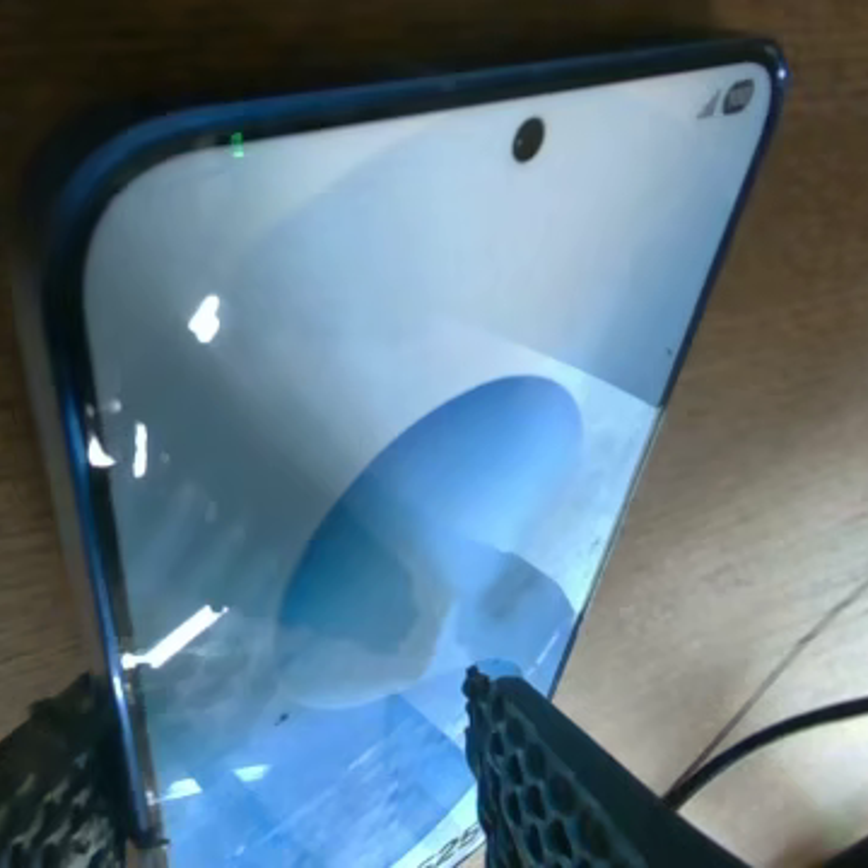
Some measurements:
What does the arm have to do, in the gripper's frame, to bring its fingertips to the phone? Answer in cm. Move 0.4 cm to the right, 5.3 cm up and 0.1 cm back.
